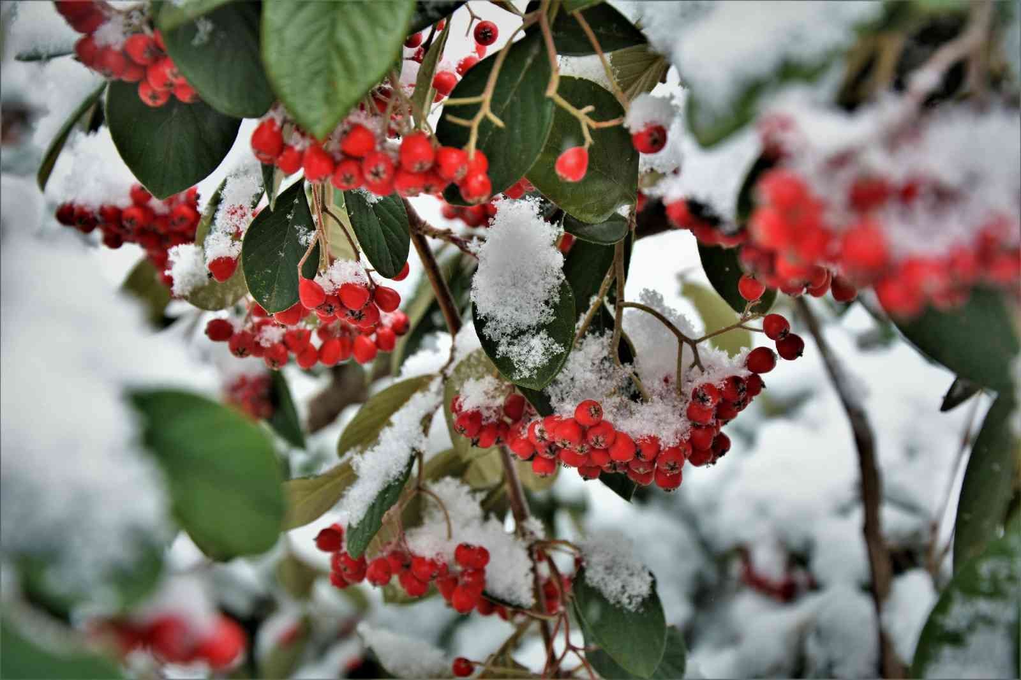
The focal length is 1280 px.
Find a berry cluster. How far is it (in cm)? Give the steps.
Pixel: (413, 573)
Edge pixels: (316, 544), (505, 610)
Span in the image = sqrt((505 - 316)^2 + (610 - 544)^2) = 200 px
Physical span: about 5.6 cm
Depth = focal length * physical span / span in the image = 1280 * 5.6 / 200 = 35.8 cm
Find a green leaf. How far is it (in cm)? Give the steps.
Pixel: (216, 472)
Edge pixels: (161, 390), (267, 549)
Span in the image = sqrt((267 - 161)^2 + (549 - 390)^2) = 191 px
Physical span: about 3.2 cm
Depth = focal length * physical span / span in the image = 1280 * 3.2 / 191 = 21.4 cm
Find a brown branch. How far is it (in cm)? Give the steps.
Pixel: (869, 487)
Edge pixels: (801, 297), (903, 677)
Span in the image = sqrt((903 - 801)^2 + (677 - 297)^2) = 393 px
Physical span: about 13.8 cm
Depth = focal length * physical span / span in the image = 1280 * 13.8 / 393 = 44.9 cm
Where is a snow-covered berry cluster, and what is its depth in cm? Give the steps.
Pixel: (139, 222)
Edge pixels: (56, 217), (197, 224)
Span in the image = sqrt((197 - 56)^2 + (224 - 217)^2) = 141 px
Physical span: about 4.5 cm
Depth = focal length * physical span / span in the image = 1280 * 4.5 / 141 = 40.9 cm
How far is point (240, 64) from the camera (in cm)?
25.3
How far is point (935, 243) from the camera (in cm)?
21.0
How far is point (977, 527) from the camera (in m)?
0.283
